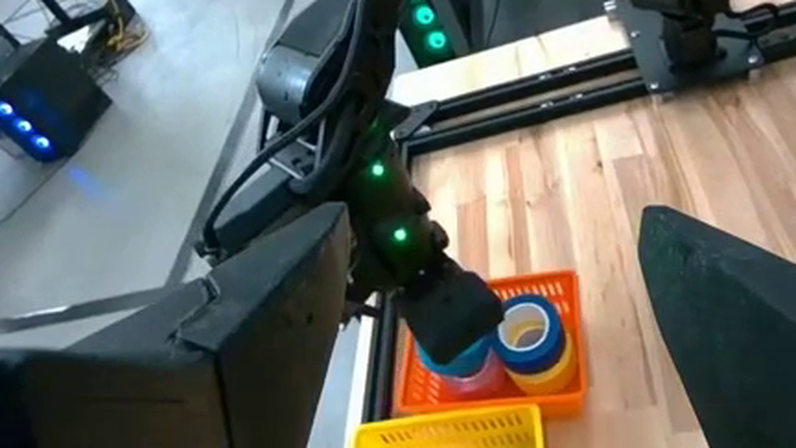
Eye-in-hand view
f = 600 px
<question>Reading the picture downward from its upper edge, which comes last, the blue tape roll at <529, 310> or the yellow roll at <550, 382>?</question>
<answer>the yellow roll</answer>
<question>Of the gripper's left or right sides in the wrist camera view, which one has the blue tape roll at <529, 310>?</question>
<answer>right</answer>
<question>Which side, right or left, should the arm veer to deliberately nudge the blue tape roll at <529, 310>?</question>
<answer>right</answer>
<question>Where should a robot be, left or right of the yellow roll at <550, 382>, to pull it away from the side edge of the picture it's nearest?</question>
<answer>left</answer>
